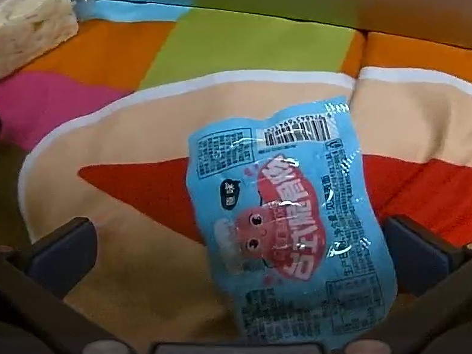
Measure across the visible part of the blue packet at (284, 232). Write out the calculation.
Physical size ≈ 5.8 cm
Edges: (207, 255), (372, 208)
Size in pixels = √((372 − 207)² + (255 − 208)²) = 172 px
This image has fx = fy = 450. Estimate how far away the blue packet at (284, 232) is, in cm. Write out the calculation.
Distance = focal length × physical size / size in pixels = 450 × 5.8 / 172 = 15.2 cm
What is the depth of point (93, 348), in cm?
5.6
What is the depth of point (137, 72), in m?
0.195
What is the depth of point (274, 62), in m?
0.190
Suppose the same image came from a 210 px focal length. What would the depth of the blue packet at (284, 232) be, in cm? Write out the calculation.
Distance = focal length × physical size / size in pixels = 210 × 5.8 / 172 = 7.1 cm
